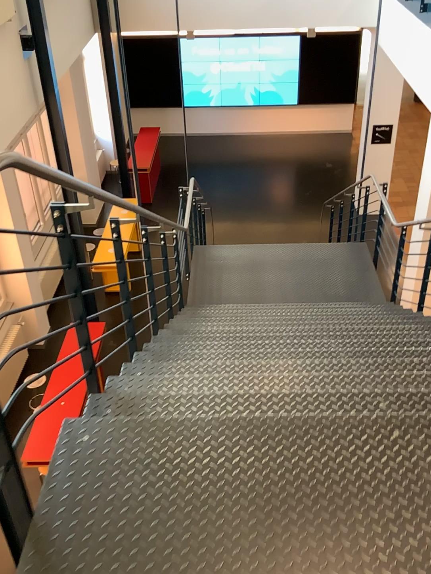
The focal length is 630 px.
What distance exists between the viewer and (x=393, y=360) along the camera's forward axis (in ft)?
10.3

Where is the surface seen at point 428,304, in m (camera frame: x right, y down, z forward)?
(1.63, 0.13, 4.79)

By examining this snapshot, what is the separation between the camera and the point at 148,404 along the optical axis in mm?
2209

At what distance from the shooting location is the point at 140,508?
1.79 m

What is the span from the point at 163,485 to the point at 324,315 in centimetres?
324

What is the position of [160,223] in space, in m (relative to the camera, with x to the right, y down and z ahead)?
(-0.33, -0.38, 3.81)

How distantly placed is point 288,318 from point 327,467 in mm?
2928

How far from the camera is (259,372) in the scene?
9.43 ft

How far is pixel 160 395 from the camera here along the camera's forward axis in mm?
2365

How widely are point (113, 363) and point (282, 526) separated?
5.32 feet

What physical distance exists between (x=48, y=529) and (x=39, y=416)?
0.34m

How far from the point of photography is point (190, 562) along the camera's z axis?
5.41 ft

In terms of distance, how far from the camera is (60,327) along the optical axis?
96.7 inches

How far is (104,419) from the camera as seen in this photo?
2.09 metres

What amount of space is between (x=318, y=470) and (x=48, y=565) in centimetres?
79

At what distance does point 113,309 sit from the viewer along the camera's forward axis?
3335 millimetres

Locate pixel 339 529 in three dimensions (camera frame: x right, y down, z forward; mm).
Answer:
(336, 658, 1710)
